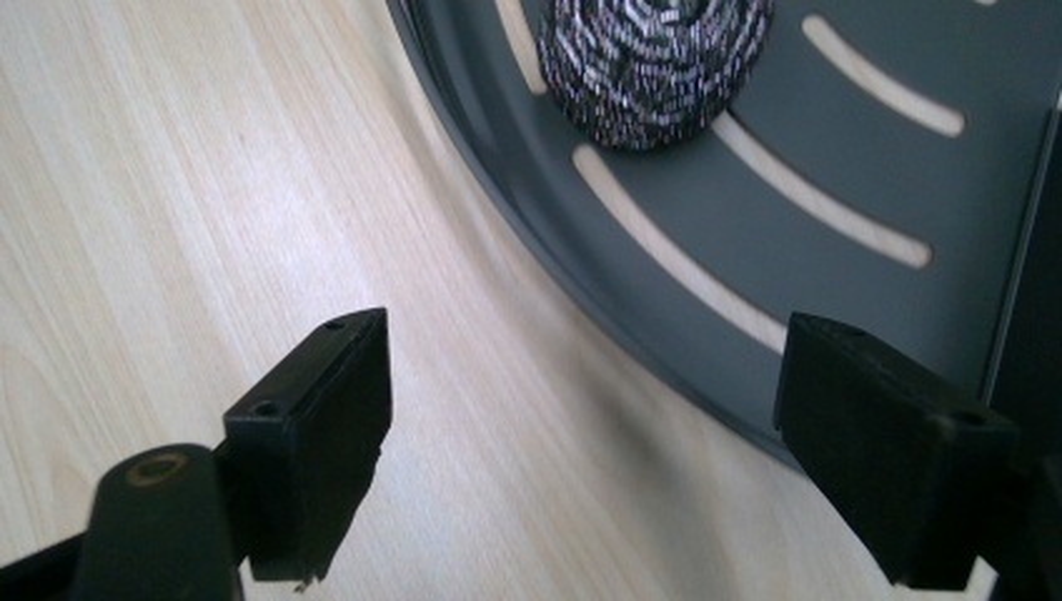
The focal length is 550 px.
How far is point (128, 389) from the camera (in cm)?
17.7
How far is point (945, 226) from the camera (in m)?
0.159
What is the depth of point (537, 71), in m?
0.170
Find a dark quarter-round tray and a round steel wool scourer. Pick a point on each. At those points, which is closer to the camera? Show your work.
Dark quarter-round tray: at (900, 274), depth: about 16.0 cm
Round steel wool scourer: at (647, 61), depth: about 13.0 cm
Compare the depths: 13.0 < 16.0
Closer: round steel wool scourer
